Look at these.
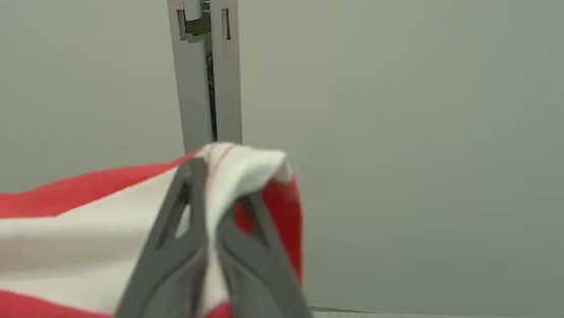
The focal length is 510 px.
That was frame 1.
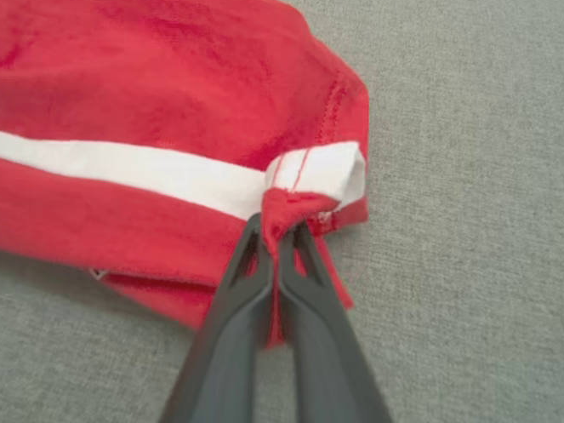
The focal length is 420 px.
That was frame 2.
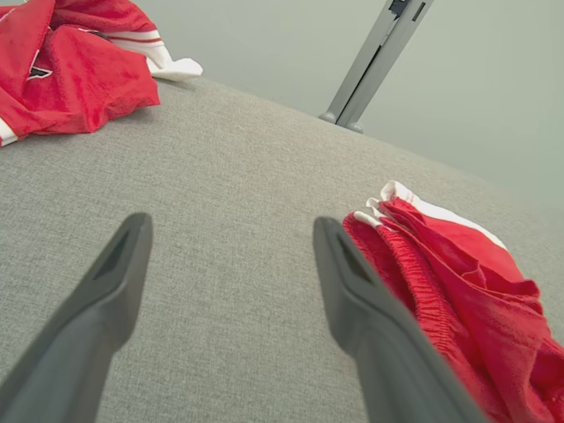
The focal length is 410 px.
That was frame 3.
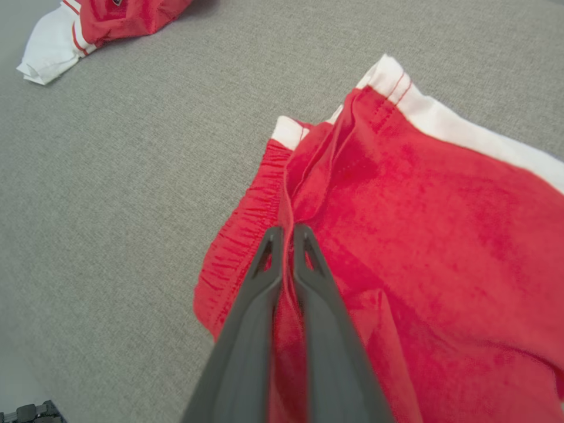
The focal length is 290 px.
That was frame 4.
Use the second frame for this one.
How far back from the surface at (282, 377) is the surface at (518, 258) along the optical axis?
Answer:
Estimated 2.3 cm.
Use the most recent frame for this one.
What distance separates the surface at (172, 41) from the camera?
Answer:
It's roughly 26.4 cm from the lens.
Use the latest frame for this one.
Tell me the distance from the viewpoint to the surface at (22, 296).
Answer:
20.3 cm from the camera.
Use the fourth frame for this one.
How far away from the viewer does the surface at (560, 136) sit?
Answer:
I'd estimate 17.0 cm.
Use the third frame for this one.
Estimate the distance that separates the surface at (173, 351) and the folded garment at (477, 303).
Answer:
Roughly 17.2 cm in a straight line.
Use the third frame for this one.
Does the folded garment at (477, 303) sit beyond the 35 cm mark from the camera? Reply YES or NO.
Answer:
NO
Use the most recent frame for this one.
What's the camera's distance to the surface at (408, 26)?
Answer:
It's 22.9 cm away.
